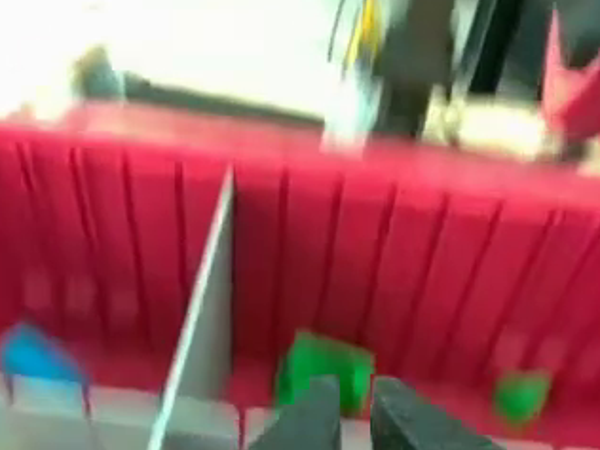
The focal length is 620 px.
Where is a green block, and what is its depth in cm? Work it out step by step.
Location: (519, 397)
Edge pixels: (494, 398), (547, 398)
Apparent span = 547 − 494 = 53 px
Real span ≈ 4.0 cm
Depth = focal length × real span ÷ apparent span = 620 × 4.0 ÷ 53 = 46.8 cm
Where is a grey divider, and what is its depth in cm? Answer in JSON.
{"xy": [177, 416], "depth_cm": 25.1}
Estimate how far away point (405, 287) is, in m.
0.420
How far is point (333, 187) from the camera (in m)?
0.364
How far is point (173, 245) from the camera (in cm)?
41.1
